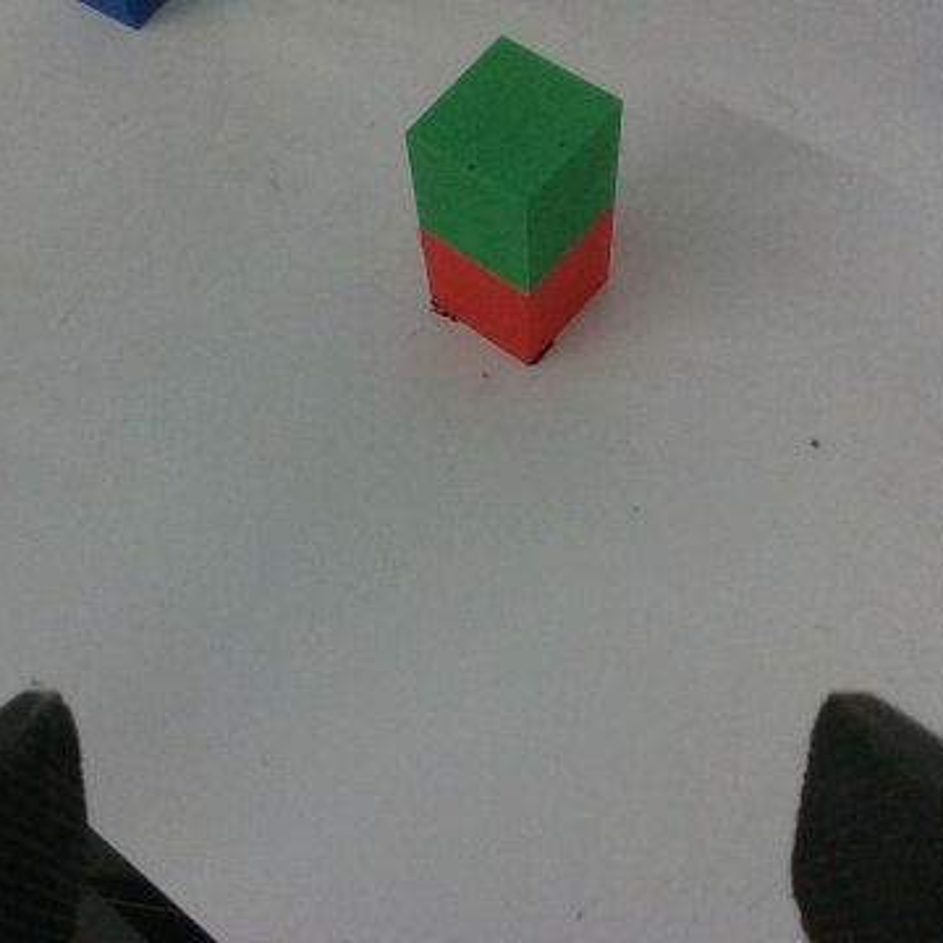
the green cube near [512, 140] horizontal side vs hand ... right
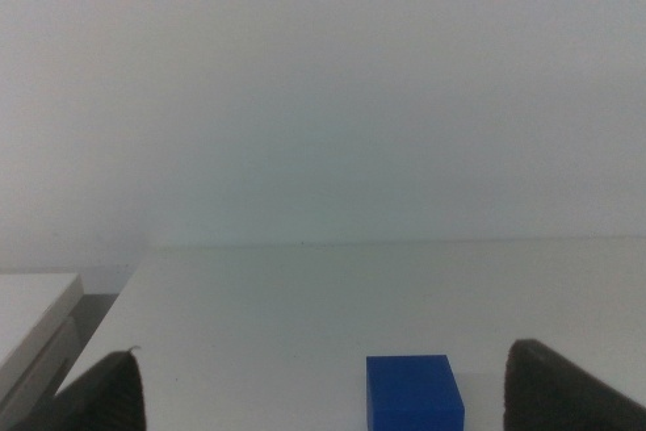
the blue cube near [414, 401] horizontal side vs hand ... right
